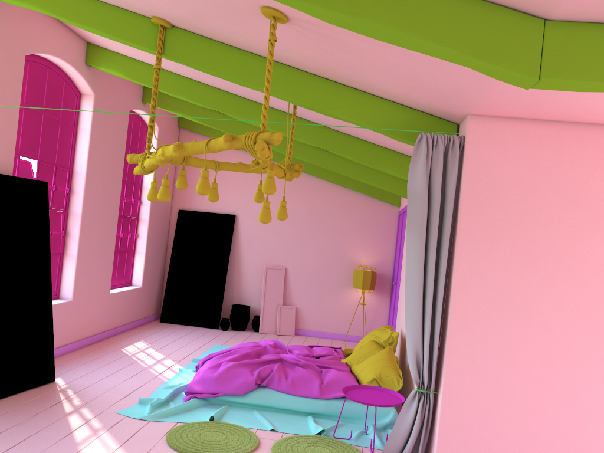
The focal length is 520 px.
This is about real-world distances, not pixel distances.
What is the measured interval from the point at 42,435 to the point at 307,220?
654 centimetres

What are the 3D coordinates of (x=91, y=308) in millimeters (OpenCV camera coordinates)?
(-3073, 1106, 7644)

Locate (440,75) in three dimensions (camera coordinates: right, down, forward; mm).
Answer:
(915, -1037, 3461)

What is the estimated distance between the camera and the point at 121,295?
8608 millimetres

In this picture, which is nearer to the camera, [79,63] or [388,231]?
[79,63]

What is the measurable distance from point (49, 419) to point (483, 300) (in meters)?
3.92

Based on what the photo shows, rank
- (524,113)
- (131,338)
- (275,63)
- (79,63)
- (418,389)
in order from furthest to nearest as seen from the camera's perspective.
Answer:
1. (131,338)
2. (79,63)
3. (275,63)
4. (418,389)
5. (524,113)

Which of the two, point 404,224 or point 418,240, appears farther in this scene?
point 404,224

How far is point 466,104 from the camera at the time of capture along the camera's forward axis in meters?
3.81

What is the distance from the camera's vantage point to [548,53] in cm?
233

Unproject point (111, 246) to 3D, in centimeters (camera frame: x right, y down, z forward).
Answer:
(-294, 22, 806)

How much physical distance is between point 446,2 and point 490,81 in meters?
1.01

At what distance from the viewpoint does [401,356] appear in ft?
23.2

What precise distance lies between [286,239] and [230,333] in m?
2.10

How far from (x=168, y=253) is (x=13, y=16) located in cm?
571

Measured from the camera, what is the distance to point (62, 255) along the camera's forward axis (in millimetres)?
7099

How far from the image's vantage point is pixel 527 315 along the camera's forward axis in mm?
3938

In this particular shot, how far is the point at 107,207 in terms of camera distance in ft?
25.6

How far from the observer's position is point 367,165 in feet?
21.3

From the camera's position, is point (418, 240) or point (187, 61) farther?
point (187, 61)

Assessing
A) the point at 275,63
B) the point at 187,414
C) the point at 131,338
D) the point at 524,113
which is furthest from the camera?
the point at 131,338

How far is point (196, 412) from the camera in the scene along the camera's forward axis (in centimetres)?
527

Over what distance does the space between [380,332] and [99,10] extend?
479 centimetres
